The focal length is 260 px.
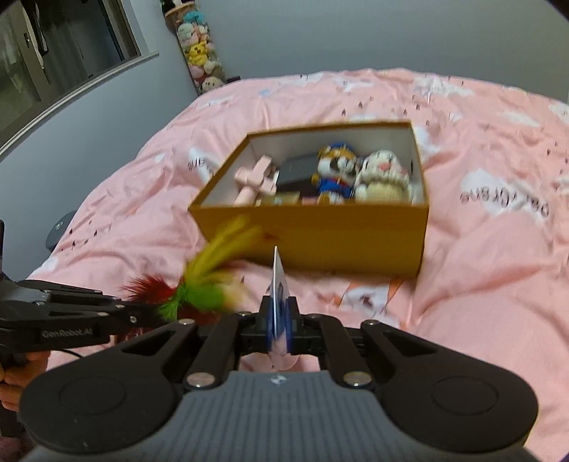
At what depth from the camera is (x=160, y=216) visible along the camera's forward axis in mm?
402

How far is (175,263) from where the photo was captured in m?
0.35

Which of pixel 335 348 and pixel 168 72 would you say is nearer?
pixel 335 348

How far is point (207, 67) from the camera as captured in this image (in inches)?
69.34

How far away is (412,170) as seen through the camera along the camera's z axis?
0.38 m

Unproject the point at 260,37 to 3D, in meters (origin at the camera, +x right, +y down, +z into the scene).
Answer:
(-0.148, -1.567, 1.629)

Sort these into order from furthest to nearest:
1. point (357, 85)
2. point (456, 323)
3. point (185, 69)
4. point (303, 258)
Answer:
point (185, 69) → point (357, 85) → point (303, 258) → point (456, 323)

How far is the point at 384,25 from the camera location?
1.31 metres

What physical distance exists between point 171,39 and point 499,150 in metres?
2.26

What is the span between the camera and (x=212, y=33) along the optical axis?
5.401 feet

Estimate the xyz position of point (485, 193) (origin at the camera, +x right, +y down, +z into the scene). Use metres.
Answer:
(0.275, -0.061, 0.274)

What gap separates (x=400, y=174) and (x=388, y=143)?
0.291ft

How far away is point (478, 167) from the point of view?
12.18 inches

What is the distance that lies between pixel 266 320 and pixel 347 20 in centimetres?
209.6

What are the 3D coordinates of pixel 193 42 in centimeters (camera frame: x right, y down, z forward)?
(-66.5, -152.4, 156.6)

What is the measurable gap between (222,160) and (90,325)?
18.18 inches

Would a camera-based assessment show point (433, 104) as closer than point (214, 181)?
No

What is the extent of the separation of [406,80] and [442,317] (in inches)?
34.26

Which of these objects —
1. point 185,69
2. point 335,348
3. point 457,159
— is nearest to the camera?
point 335,348

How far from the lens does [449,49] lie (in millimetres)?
1258

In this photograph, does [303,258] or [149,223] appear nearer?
[303,258]

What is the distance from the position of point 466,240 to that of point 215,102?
0.95m

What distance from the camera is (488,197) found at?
272 mm
